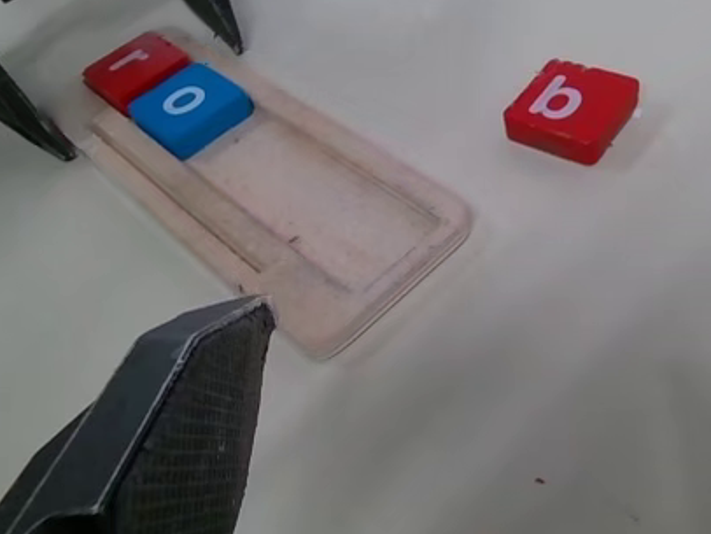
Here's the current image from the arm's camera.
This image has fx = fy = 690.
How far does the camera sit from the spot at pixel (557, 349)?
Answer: Around 153 mm.
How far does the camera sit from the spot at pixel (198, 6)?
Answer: Around 270 mm.
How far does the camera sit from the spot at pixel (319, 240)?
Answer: Around 195 mm.
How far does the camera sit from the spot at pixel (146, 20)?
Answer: Around 296 mm.
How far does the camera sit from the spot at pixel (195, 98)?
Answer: Around 241 mm.
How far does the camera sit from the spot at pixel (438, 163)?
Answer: Around 200 mm.
